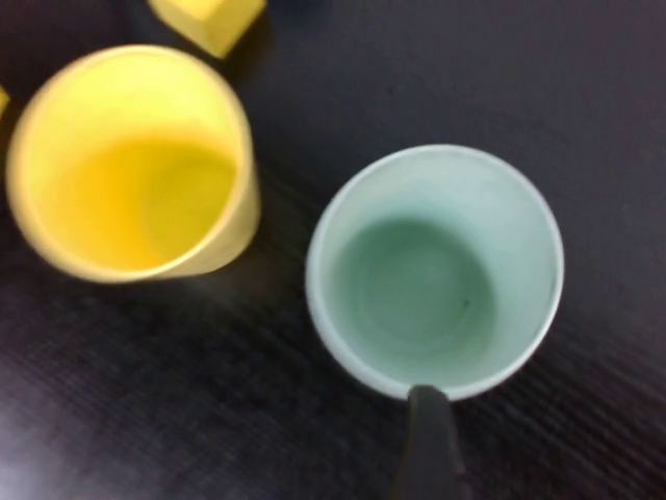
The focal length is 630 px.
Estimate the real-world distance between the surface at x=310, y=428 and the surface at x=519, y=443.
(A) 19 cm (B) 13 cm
A
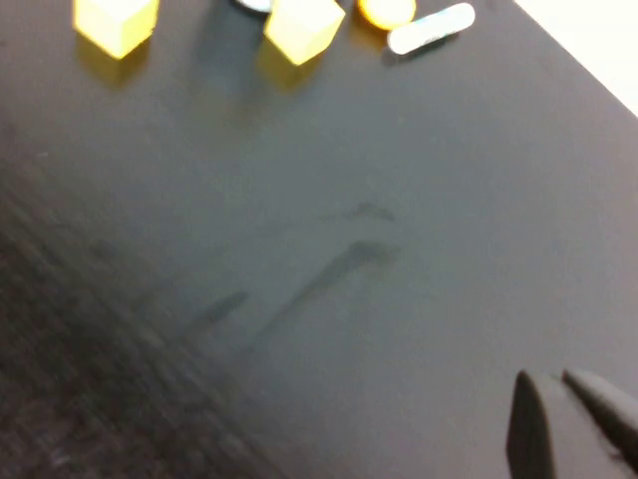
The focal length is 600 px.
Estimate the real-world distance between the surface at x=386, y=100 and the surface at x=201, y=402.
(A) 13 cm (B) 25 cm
B
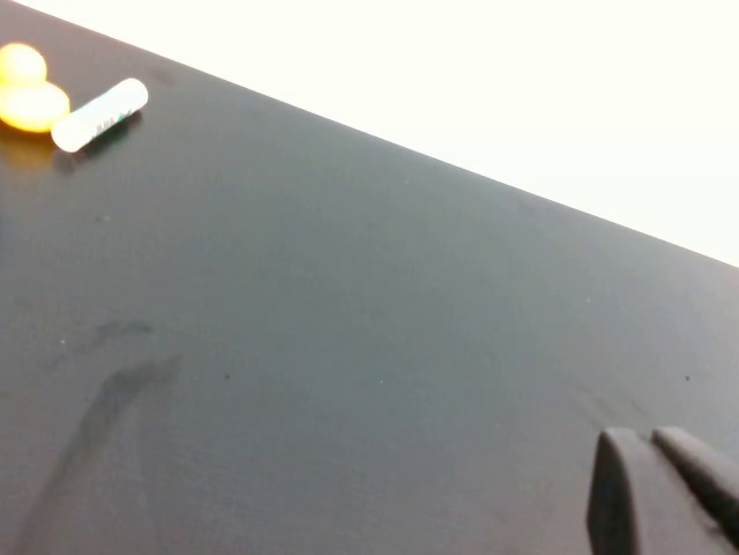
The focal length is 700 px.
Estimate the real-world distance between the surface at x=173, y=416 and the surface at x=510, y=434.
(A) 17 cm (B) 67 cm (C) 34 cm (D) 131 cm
A
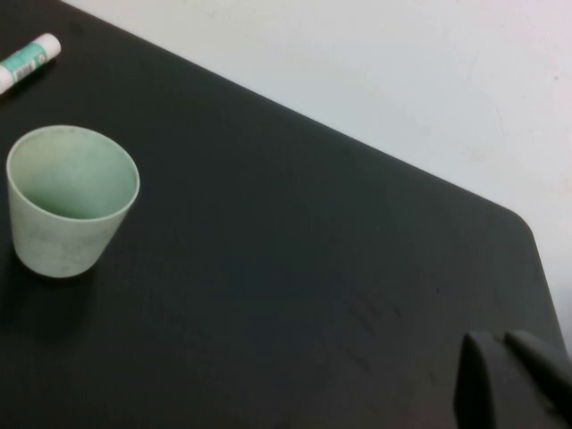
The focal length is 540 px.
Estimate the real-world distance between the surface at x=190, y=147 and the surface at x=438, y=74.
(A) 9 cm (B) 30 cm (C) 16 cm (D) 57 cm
B
